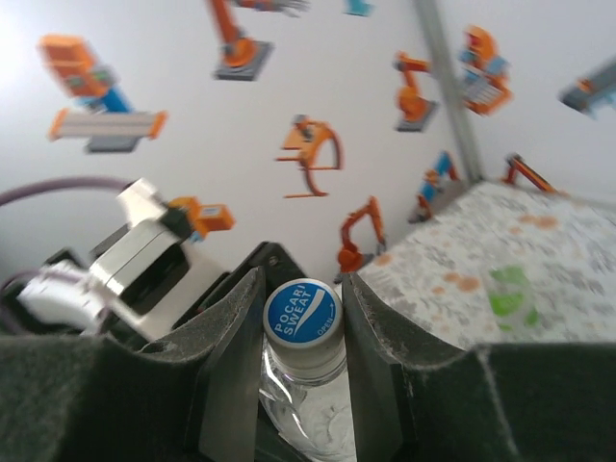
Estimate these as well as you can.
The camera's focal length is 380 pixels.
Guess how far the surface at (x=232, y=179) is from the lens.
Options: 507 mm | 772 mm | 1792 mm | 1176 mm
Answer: 772 mm
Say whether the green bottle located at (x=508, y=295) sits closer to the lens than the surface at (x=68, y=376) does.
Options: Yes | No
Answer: No
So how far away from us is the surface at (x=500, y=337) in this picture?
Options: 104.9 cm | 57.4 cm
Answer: 57.4 cm
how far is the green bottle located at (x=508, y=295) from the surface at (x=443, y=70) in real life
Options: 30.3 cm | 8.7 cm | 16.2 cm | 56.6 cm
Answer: 56.6 cm
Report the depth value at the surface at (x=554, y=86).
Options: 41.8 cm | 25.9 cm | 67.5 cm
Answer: 67.5 cm
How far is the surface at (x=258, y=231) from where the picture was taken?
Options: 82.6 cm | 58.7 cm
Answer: 82.6 cm
